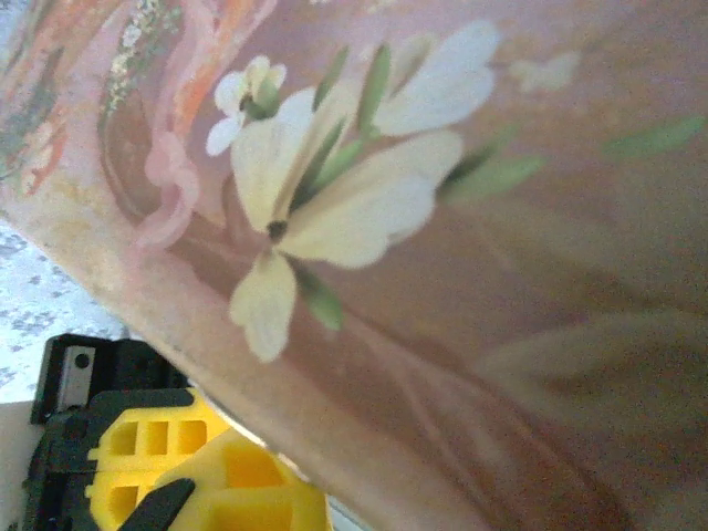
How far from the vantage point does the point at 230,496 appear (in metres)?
0.059

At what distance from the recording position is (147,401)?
0.467 feet

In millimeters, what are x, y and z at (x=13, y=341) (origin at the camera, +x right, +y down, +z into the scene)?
(-472, 104, 591)

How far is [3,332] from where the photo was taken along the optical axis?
0.581m

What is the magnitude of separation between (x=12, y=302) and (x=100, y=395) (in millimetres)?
578

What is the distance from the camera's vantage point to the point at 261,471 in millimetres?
69

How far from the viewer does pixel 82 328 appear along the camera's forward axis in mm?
653

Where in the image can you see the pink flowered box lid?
(443, 221)

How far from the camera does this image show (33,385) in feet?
2.025

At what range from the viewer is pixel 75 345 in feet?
0.574

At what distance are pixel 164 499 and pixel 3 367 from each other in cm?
70.6

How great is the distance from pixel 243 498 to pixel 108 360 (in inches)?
6.08

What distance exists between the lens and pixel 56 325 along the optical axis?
0.627 m

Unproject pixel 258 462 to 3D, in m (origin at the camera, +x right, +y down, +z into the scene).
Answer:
(-0.016, 0.032, 0.070)
